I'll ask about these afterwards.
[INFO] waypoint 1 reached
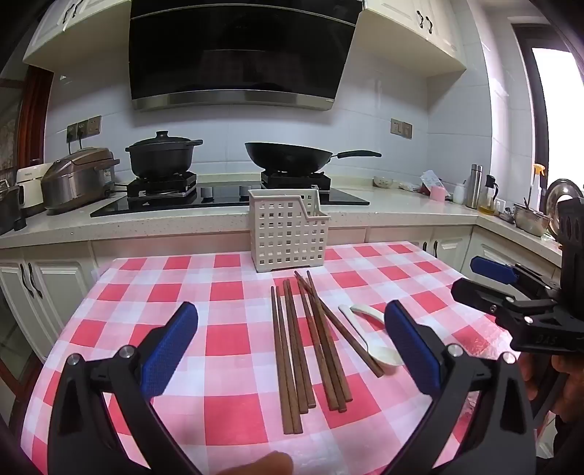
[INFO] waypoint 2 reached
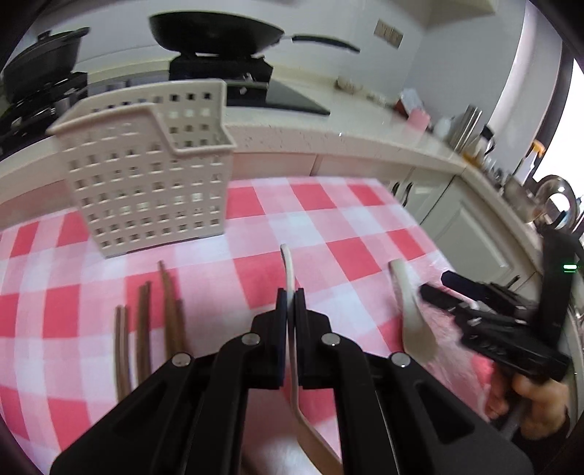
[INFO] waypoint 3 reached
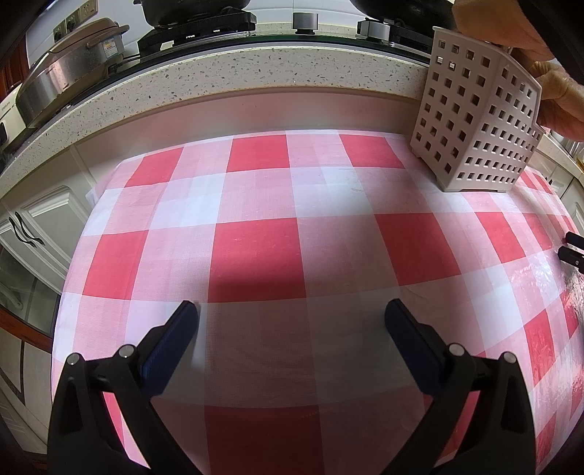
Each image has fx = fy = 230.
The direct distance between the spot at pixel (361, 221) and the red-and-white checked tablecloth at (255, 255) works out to 0.076m.
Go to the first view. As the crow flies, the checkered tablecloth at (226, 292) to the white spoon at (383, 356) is 0.260m.
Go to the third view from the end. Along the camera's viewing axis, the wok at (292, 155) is 0.632m out.
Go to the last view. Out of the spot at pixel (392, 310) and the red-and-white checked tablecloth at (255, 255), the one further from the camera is the red-and-white checked tablecloth at (255, 255).
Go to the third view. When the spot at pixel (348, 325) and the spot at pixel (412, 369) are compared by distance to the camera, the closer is the spot at pixel (412, 369).
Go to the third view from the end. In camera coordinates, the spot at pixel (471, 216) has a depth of 0.683m.
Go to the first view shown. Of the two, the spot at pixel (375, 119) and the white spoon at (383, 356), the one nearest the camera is the white spoon at (383, 356).
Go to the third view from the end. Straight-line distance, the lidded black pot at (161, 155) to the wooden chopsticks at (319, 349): 0.648m.
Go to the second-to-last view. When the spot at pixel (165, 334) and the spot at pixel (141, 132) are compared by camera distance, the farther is the spot at pixel (165, 334).
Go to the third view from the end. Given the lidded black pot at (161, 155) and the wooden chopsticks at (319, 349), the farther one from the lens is the lidded black pot.
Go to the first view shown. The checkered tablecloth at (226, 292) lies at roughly 0.360m from the camera.
